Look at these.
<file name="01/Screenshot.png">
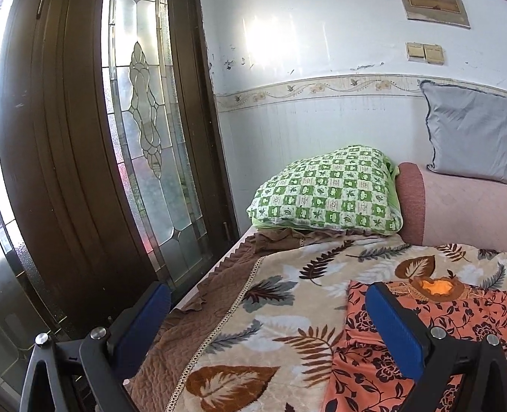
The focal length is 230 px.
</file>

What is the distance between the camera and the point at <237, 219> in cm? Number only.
135.8
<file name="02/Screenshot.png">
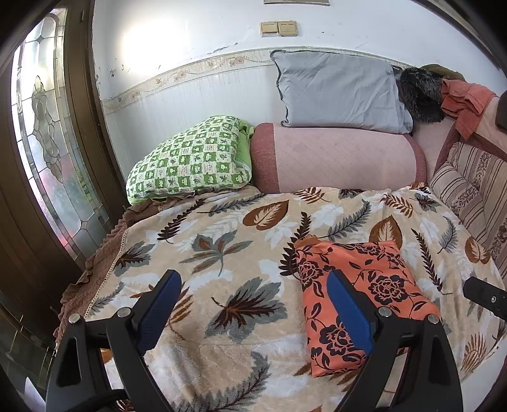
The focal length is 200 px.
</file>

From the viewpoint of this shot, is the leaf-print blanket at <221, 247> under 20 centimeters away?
no
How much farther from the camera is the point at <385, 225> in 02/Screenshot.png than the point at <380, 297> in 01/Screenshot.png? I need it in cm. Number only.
38.9
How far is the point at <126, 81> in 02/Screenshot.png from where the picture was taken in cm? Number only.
73.3
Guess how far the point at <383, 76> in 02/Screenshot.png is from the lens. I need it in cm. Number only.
54.5
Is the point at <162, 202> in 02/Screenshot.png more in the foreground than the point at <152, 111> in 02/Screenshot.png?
yes
